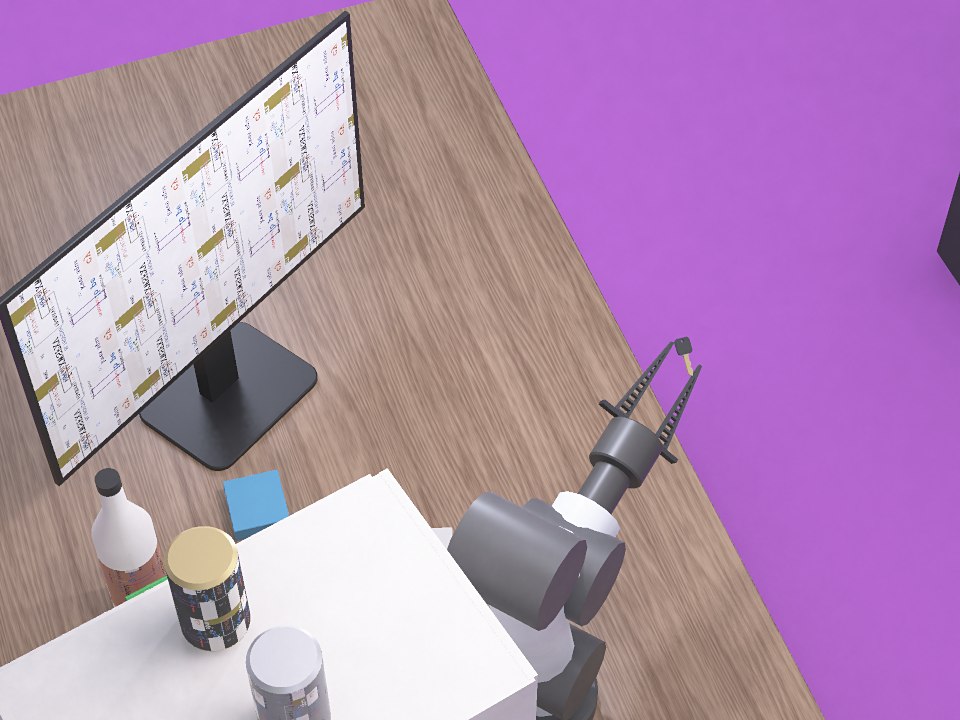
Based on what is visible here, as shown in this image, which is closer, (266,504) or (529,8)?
(266,504)

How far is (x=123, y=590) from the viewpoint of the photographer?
239.8 centimetres

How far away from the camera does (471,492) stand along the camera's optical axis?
2603 mm

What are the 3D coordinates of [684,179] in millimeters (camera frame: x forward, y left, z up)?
(4139, -446, 394)

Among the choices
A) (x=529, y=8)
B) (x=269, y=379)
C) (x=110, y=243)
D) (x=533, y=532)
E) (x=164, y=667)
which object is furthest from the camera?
(x=529, y=8)

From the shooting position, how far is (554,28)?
174.18 inches

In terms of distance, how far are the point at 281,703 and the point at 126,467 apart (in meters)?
1.060

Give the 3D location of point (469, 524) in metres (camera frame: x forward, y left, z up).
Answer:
(1.980, 0.011, -0.172)

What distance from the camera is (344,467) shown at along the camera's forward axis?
2629mm

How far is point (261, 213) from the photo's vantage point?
250.9 cm

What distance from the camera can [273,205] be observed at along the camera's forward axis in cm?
252.3

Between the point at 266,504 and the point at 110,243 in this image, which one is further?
the point at 266,504

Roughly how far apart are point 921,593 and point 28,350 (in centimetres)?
191.3

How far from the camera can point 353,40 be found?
10.290 ft

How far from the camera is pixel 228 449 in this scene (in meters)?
2.636

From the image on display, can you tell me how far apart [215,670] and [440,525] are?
0.836 metres

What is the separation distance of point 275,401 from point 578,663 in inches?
25.89
